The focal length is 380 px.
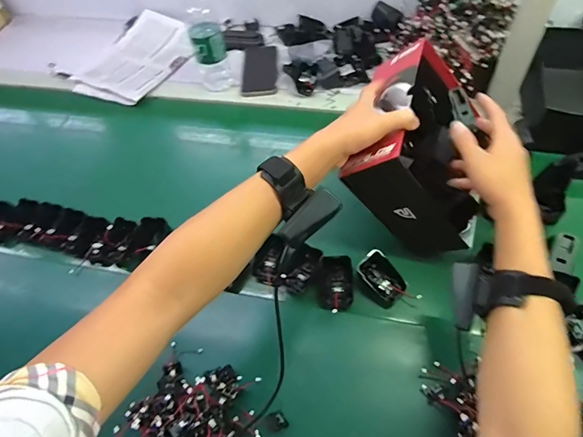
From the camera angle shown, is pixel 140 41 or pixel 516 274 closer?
pixel 516 274

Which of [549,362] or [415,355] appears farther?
[415,355]

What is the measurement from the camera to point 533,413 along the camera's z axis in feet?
0.945

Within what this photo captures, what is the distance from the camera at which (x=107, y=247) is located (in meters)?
0.636

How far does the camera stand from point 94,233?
0.647m

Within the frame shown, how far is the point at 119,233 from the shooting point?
0.631 meters

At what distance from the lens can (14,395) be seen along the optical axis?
256 mm

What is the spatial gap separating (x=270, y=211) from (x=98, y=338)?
18.3 cm

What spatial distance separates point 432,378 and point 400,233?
7.70 inches

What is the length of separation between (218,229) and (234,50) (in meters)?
0.661

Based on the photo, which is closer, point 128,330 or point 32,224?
point 128,330

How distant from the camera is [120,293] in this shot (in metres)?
0.334

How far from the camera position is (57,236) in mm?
653

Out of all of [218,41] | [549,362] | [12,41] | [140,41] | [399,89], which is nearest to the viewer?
[549,362]

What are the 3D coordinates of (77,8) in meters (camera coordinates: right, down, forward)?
(-0.699, -0.690, 1.303)

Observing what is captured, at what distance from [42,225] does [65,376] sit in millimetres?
486

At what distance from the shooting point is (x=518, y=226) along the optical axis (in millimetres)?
375

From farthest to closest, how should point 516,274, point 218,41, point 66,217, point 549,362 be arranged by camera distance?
1. point 218,41
2. point 66,217
3. point 516,274
4. point 549,362

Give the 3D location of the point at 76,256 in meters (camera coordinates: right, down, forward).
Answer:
(-0.345, 0.061, 0.642)

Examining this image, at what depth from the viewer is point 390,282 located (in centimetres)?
53.0

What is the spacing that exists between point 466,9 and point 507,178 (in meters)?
0.421

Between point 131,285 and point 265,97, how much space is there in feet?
1.885

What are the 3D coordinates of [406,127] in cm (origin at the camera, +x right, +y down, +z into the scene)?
(13.4, -10.6, 44.1)
